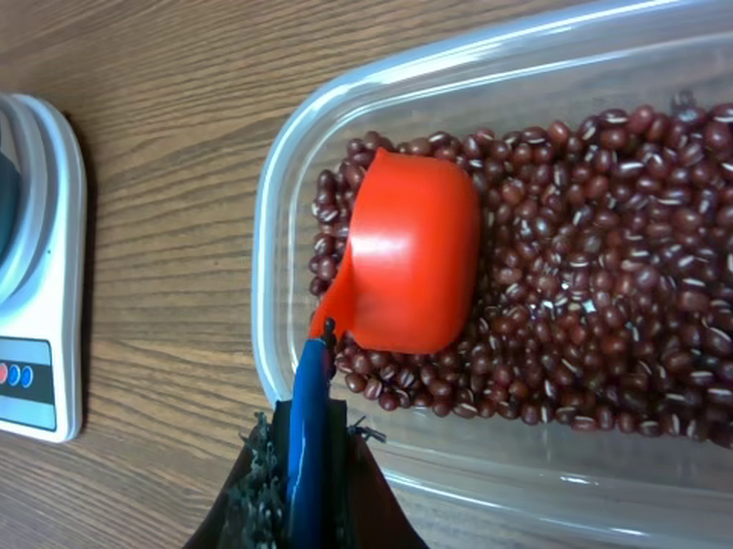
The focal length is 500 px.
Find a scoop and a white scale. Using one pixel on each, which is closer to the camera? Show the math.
Scoop: at (396, 298), depth ≈ 13.3 cm
White scale: at (6, 333), depth ≈ 31.2 cm
Comparison: 13.3 < 31.2
Closer: scoop
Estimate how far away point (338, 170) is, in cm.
15.9
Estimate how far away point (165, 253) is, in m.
0.278
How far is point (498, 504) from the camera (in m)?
0.182
